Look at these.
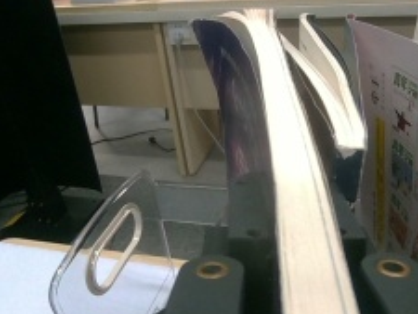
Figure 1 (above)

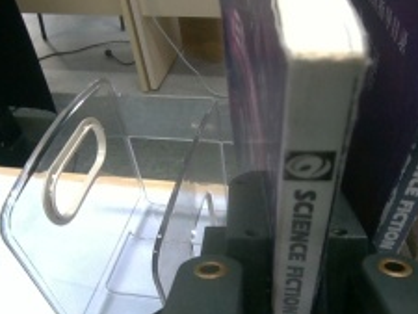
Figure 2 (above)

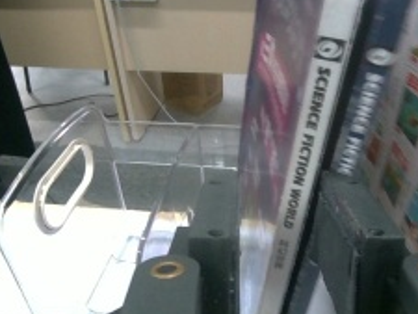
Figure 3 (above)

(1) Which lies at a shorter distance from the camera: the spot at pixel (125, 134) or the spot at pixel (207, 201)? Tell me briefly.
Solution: The spot at pixel (207, 201) sits closer.
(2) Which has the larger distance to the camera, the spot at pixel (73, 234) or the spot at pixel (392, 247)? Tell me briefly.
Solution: The more distant is the spot at pixel (73, 234).
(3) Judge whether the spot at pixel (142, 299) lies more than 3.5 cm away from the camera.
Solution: Yes.
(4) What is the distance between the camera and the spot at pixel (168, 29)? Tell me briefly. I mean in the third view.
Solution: I'd estimate 150.2 cm.
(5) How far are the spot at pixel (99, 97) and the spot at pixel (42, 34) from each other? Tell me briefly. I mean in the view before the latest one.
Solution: About 220.6 cm.
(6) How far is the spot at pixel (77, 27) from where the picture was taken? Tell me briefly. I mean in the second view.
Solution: Roughly 231.6 cm from the viewpoint.
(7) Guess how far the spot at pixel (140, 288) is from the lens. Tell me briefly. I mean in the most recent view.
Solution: About 6.5 cm.
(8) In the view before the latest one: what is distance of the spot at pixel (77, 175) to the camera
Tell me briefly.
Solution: 28.2 cm.
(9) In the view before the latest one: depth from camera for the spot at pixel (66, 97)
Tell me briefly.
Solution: It's roughly 179.5 cm from the lens.
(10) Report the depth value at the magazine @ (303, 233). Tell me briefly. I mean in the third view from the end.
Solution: Roughly 7.1 cm from the viewpoint.
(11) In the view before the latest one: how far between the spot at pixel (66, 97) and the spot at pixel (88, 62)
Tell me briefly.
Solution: Straight line: 30.2 cm.
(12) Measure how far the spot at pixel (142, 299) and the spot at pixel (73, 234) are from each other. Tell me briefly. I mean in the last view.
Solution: It's about 37.3 cm.
